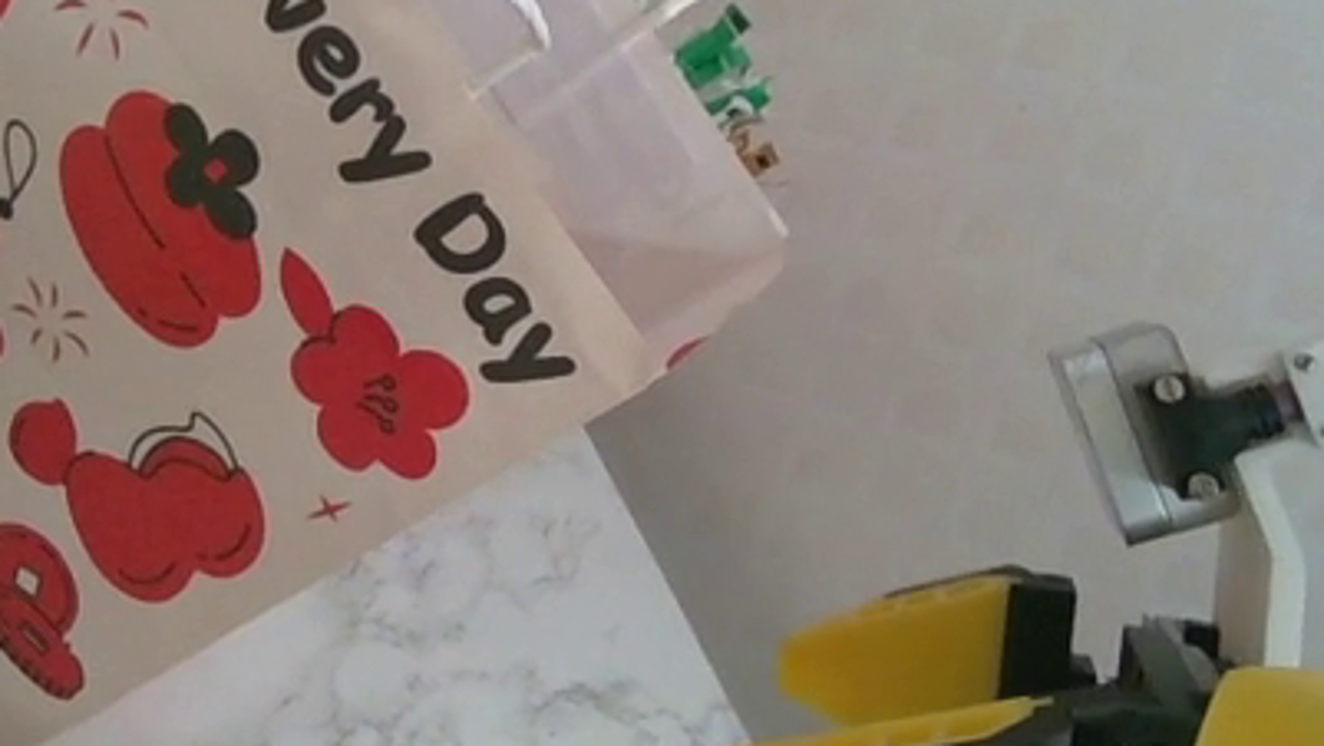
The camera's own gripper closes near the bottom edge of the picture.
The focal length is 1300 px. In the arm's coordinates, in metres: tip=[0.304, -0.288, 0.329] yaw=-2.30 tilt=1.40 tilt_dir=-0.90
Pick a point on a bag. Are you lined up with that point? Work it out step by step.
Bag: at (74, 212)
Spot straight below the gripper: below the image
Offset right in the image ≈ -0.008 m
Offset up in the image ≈ 0.181 m
Image right, in the arm's axes = (cos(yaw), sin(yaw)) = (cos(-2.30), sin(-2.30)) = (-0.666, -0.746)
Image up, in the arm's axes = (-sin(yaw), cos(yaw)) = (0.746, -0.666)
Move = offset right × image right + offset up × image up = -0.008 × (-0.666, -0.746) + 0.181 × (0.746, -0.666) = (0.140, -0.115) m
New position = tip + move = (0.304, -0.288) + (0.140, -0.115) = (0.444, -0.403) m
Length of the move = √(0.140² + (-0.115)²) = 0.181 m
Lined up (within 0.02 m)? 0.181 ≥ 0.02, so no
